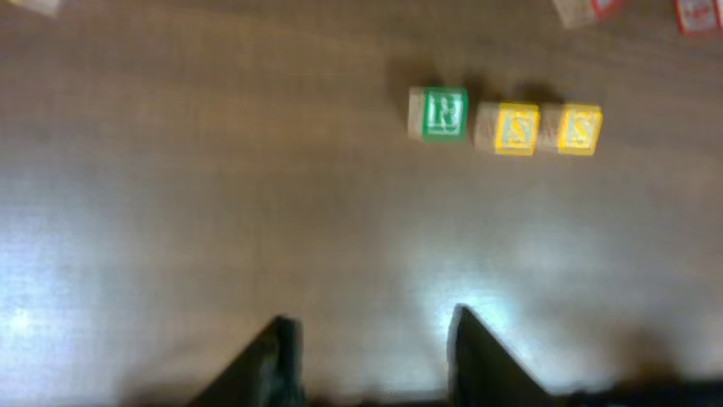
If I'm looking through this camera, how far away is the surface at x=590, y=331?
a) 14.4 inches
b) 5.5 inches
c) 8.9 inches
a) 14.4 inches
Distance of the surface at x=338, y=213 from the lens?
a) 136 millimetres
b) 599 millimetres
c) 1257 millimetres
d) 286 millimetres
d) 286 millimetres
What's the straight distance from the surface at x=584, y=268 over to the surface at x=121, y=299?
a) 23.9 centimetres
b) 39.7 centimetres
b) 39.7 centimetres
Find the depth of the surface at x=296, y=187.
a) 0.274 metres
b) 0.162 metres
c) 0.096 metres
a) 0.274 metres
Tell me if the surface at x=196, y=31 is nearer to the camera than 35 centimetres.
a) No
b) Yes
b) Yes
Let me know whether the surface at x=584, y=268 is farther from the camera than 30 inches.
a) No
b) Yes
a) No
